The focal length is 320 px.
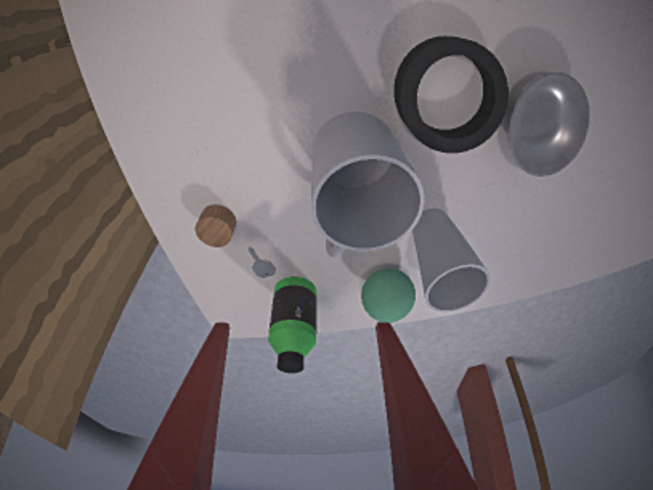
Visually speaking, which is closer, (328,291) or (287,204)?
(287,204)

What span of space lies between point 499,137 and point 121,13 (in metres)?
0.387

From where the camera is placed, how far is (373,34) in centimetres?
21.9

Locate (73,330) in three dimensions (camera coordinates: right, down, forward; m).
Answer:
(-0.454, 0.164, 0.427)

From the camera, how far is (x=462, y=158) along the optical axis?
0.296 m

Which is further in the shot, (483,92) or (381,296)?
(381,296)

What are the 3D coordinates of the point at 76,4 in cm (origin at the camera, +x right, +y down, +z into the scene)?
(-23.2, -22.6, 16.4)

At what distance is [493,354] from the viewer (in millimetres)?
1963

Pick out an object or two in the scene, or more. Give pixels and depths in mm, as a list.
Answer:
- cylinder (215, 225): 313 mm
- bowl (547, 124): 264 mm
- ball (389, 294): 345 mm
- bottle (292, 322): 345 mm
- cup (443, 257): 271 mm
- mug (361, 188): 310 mm

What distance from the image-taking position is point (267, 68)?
9.28 inches

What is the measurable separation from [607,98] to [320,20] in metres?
0.341

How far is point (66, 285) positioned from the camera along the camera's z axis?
429 millimetres

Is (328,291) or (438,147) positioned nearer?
(438,147)

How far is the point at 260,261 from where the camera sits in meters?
0.377

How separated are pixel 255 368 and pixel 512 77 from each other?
205.6cm

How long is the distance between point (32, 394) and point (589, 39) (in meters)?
0.873

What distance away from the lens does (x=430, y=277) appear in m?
0.272

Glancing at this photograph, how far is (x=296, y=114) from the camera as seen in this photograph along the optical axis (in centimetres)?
26.5
